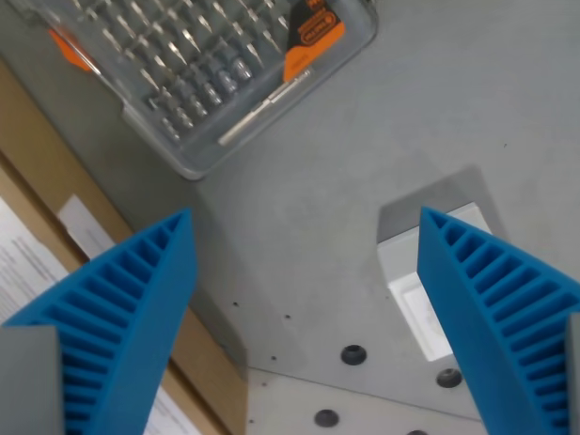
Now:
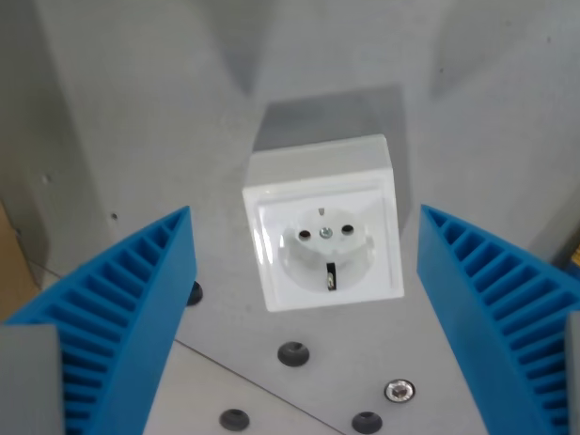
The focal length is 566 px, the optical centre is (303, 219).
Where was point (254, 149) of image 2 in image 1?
[378, 242]
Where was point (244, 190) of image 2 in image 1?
[389, 283]
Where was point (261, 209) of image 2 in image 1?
[406, 295]
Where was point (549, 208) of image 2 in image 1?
out of view
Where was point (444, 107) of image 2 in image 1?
[514, 169]
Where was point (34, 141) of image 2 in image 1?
[220, 283]
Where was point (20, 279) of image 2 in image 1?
[236, 381]
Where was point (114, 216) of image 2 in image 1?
[287, 317]
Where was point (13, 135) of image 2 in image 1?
[205, 284]
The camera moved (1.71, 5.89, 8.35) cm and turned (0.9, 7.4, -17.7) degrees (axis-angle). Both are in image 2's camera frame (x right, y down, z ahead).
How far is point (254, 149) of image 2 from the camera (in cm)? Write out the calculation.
Match in image 1: (378, 242)
Lens distortion: small
Without the rotation = (378, 242) rotated by (-0.9, -7.4, 17.7) degrees = (294, 261)
Shift in y = 261 − 149 = 112 px
Pixels from centre = 261 − 219 = 42 px
Depth = (focal length × move down − pixels from centre × move ahead) / shift = (566 × 5.89 − 42 × 8.35) / 112 = (3333.74 − 350.7) / 112 = 2983.04 / 112 = 26.6 cm
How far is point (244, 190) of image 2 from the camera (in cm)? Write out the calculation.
Match in image 1: (389, 283)
Lens distortion: small
Without the rotation = (389, 283) rotated by (-0.9, -7.4, 17.7) degrees = (292, 303)
Shift in y = 303 − 190 = 113 px
Pixels from centre = 303 − 219 = 84 px
Depth = (focal length × move down − pixels from centre × move ahead) / shift = (566 × 5.89 − 84 × 8.35) / 113 = (3333.74 − 701.4) / 113 = 2632.34 / 113 = 23.3 cm
